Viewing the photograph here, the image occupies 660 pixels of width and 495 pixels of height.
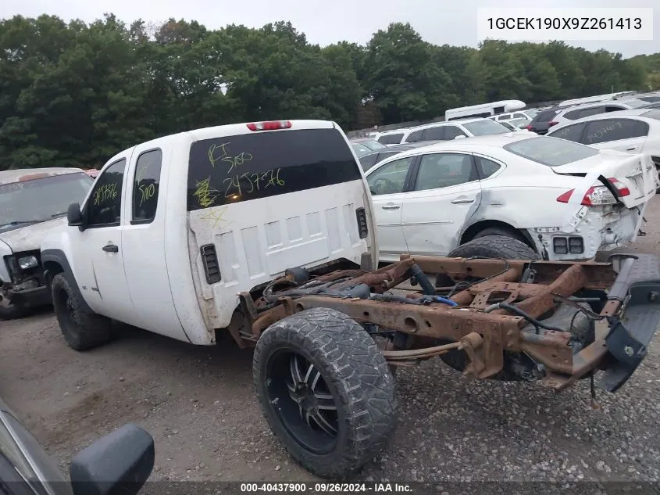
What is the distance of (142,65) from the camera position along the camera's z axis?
101 ft

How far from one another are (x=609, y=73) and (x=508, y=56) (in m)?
16.9

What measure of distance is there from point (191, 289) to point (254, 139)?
4.11 feet

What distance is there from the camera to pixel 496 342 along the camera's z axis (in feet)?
9.18

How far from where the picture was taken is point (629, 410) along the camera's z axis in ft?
11.5

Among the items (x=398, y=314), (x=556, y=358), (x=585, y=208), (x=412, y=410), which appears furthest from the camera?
(x=585, y=208)

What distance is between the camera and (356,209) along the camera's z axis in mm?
4883

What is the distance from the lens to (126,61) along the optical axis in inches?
1176

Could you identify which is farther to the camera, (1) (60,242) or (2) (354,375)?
(1) (60,242)

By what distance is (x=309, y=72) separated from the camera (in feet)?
130

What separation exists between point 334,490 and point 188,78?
1321 inches

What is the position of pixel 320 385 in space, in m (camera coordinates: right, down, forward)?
(-0.05, 0.79, 3.23)

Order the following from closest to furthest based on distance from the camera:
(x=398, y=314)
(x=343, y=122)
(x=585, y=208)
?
(x=398, y=314) < (x=585, y=208) < (x=343, y=122)

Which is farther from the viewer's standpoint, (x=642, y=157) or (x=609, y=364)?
(x=642, y=157)

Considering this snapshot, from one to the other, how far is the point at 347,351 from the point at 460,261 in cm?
160

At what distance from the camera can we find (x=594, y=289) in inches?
147

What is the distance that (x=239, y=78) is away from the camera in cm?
3403

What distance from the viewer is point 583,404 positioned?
3652 mm

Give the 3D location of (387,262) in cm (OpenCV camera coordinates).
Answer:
(73, 19, 720)

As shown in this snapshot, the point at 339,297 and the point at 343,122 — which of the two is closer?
the point at 339,297

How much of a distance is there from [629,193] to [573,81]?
68.9m

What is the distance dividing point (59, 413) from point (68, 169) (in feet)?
17.5

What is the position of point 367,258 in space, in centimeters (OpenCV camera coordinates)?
(33, 9, 487)
